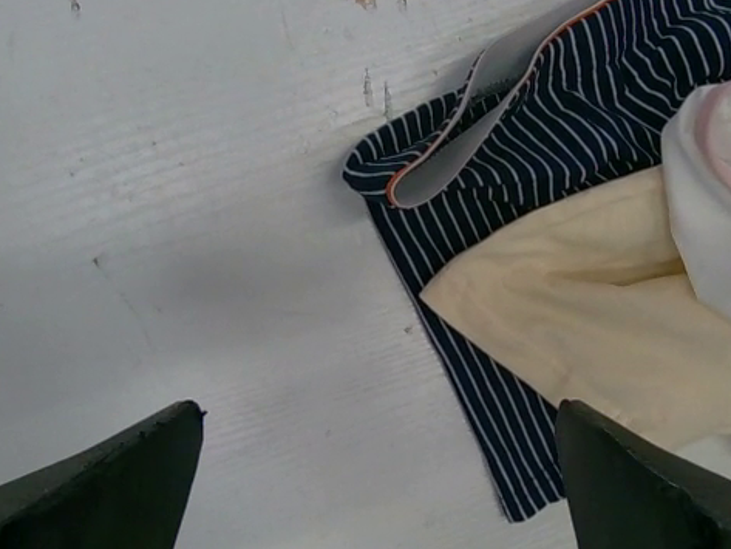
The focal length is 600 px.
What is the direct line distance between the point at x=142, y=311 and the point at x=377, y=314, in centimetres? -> About 9 centimetres.
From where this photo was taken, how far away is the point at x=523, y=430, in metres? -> Somewhere near 0.27 metres.
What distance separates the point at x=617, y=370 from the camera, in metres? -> Somewhere near 0.25 metres.
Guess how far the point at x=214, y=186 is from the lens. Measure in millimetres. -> The depth is 234 millimetres.
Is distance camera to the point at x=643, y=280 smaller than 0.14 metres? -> no
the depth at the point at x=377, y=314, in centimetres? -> The depth is 25 centimetres.
